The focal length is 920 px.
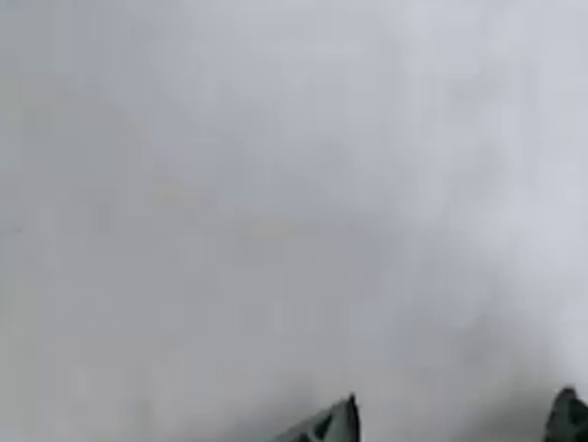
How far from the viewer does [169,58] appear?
0.444ft

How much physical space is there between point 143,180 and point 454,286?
0.047 m

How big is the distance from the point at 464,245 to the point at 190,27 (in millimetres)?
50

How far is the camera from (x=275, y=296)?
0.432 feet

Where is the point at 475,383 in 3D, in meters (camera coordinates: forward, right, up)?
(0.126, 0.025, -0.023)

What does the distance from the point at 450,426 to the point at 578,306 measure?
0.081 feet

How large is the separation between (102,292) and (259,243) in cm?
2.4

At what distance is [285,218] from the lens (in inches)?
5.18

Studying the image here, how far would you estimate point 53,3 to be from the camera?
0.139 meters

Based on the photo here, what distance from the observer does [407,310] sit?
0.128 meters

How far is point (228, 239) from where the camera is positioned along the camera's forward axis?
13.3cm

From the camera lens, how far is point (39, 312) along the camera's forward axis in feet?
0.456

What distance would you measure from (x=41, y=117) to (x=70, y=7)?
0.64 inches

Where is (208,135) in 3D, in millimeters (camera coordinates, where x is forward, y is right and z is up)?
(134, -12, 12)

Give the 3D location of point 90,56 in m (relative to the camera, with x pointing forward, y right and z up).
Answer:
(0.138, -0.029, 0.023)

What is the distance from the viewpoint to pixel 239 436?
133mm

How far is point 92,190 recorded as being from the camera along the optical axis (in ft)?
0.451

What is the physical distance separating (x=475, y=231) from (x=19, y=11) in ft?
0.237
